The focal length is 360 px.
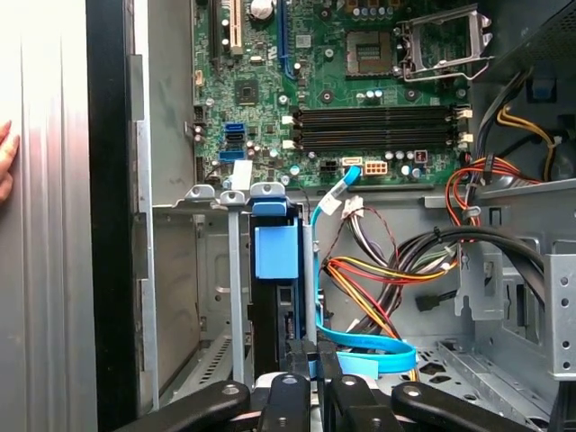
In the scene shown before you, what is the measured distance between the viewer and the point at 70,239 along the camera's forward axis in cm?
35.2

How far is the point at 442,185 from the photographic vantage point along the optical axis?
328mm

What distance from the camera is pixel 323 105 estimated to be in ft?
1.057

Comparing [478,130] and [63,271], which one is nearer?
[478,130]

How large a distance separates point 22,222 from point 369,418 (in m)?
0.393

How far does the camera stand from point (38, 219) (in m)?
0.352

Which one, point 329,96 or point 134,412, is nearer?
point 134,412

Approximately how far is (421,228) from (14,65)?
1.411 ft

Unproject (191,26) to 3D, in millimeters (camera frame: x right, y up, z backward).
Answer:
(-91, 182, -330)

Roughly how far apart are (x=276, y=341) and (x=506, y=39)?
0.281m

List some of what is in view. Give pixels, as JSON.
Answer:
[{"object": "blue data cable", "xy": [382, 344]}]

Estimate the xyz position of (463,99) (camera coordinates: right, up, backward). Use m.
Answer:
(0.157, 0.109, -0.316)

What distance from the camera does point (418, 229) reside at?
0.333m

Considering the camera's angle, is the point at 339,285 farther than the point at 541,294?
Yes

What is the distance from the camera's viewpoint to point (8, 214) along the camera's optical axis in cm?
35.2

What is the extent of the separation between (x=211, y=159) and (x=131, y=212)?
6.48 inches

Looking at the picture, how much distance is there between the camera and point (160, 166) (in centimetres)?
25.1

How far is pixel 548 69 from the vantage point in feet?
0.996
